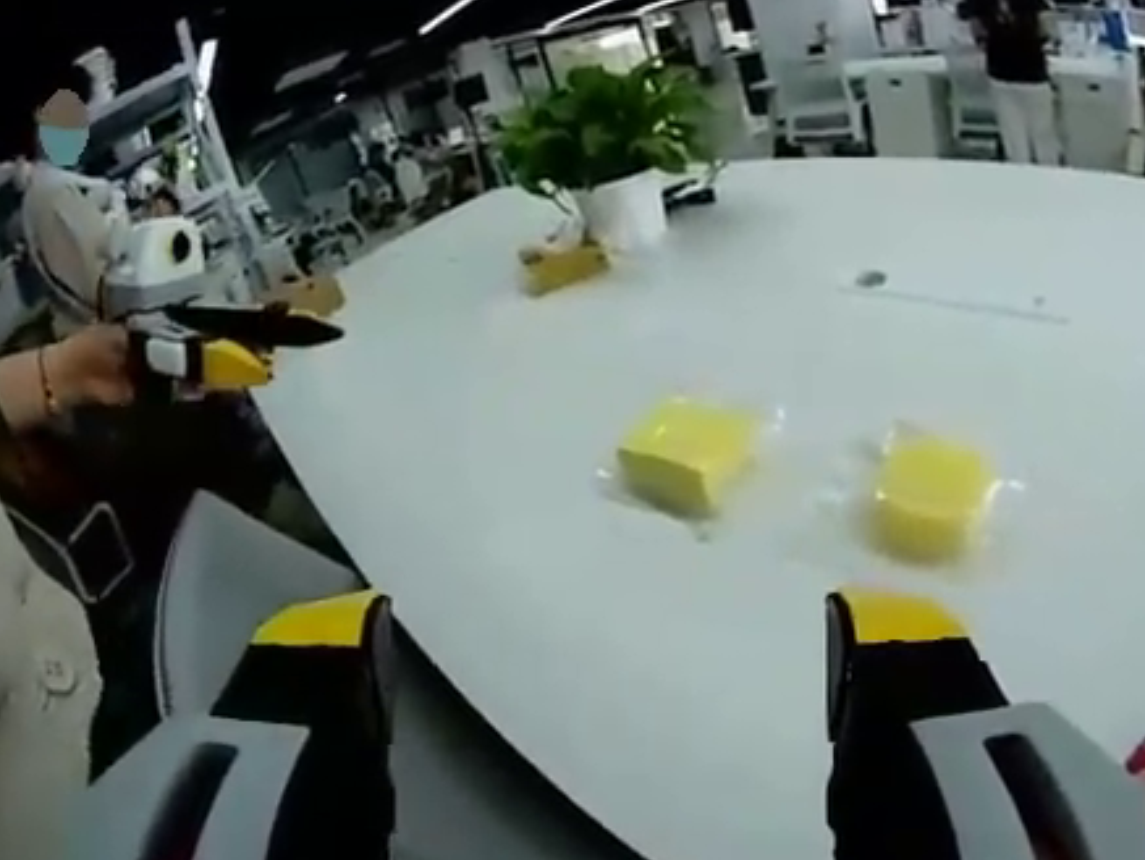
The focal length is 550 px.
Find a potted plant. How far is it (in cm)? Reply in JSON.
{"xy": [598, 137], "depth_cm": 76.2}
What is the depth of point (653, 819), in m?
0.21
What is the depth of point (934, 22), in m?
3.91
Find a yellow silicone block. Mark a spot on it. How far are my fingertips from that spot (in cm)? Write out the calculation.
Where the fingertips would meet: at (652, 585), depth ≈ 12.8 cm
Yellow silicone block: at (687, 452), depth ≈ 40.1 cm
Ahead = object depth − fingertip depth = 40.1 − 12.8 = 27.3 cm
Right of the fingertips ≈ 4.8 cm
Down from the fingertips ≈ 1.3 cm
Total distance = √(ahead² + right² + down²) = √(27.3² + 4.8² + 1.3²) = 27.7 cm
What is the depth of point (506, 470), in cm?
51.5
